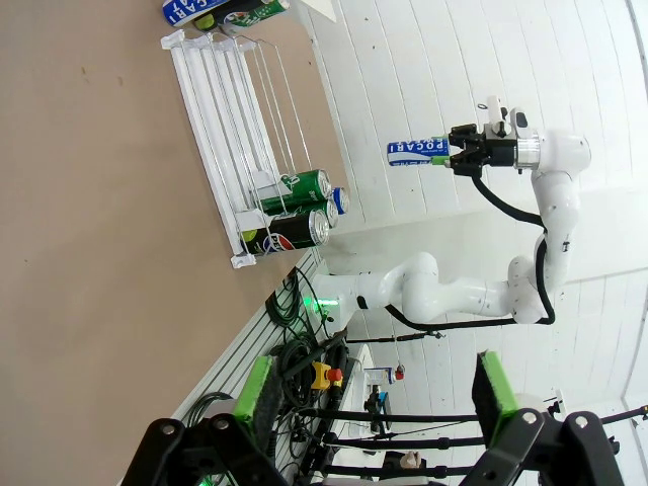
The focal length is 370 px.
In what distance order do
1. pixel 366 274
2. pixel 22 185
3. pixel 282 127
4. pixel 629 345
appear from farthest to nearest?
1. pixel 629 345
2. pixel 366 274
3. pixel 282 127
4. pixel 22 185

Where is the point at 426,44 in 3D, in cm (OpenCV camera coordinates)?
(55.1, -106.9, 168.0)

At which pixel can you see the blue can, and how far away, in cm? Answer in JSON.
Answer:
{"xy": [417, 153], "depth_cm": 72.8}

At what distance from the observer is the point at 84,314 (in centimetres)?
31.7

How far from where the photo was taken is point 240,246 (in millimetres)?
577

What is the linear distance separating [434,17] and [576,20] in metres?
0.818

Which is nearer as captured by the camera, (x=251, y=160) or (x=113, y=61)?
(x=113, y=61)

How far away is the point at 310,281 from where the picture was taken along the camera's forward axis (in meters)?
1.141

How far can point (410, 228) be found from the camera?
206.7cm

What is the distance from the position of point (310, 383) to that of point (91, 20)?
0.985m

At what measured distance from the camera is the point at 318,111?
1.018m

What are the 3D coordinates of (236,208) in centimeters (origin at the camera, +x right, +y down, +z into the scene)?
(-14.0, -6.3, 58.4)

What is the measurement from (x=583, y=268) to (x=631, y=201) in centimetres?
50.9

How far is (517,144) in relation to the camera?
2.065ft

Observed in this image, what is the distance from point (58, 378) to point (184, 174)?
32.0 cm

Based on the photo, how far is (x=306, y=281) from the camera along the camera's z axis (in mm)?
1094

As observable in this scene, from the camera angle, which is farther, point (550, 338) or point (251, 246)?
point (550, 338)

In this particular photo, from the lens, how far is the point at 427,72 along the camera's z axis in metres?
1.737
